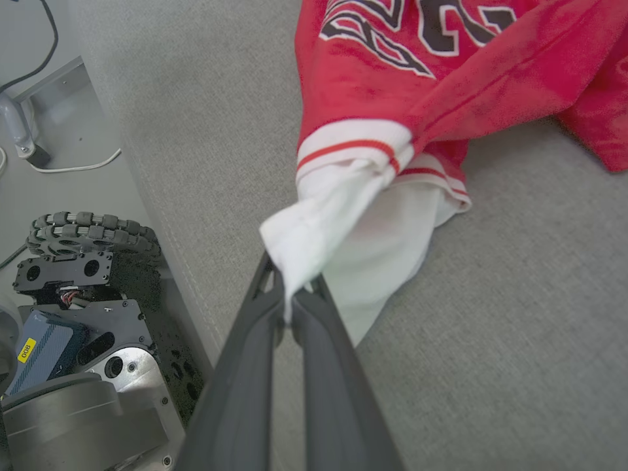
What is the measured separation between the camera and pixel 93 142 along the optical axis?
93.5cm

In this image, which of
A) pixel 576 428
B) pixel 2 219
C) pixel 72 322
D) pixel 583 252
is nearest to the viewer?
pixel 576 428

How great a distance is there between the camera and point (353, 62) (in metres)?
0.160

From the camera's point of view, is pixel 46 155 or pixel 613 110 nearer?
pixel 613 110

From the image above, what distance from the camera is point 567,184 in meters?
0.183

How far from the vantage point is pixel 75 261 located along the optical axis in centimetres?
48.0

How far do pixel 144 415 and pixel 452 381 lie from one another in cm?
37.4

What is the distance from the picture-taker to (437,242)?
185 mm

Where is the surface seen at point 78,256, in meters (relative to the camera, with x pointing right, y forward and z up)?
(-0.384, 0.484, -0.035)

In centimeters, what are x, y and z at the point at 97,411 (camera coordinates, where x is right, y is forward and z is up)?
(-22.8, 31.3, -18.6)

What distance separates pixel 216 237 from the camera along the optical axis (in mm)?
210

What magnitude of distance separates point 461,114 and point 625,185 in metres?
0.109

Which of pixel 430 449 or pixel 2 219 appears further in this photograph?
pixel 2 219

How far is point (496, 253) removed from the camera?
7.00 inches

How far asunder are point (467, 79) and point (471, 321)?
116 millimetres

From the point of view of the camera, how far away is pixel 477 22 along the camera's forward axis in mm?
175

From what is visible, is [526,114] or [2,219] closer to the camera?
[526,114]

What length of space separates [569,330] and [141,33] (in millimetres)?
409

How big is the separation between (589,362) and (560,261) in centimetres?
4.9

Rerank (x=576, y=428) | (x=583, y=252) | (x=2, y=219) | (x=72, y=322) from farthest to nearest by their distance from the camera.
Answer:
(x=2, y=219) → (x=72, y=322) → (x=583, y=252) → (x=576, y=428)

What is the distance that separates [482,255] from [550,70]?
0.095 m

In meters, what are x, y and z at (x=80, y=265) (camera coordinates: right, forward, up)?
(-0.375, 0.477, -0.048)

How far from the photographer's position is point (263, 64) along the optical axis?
0.249m
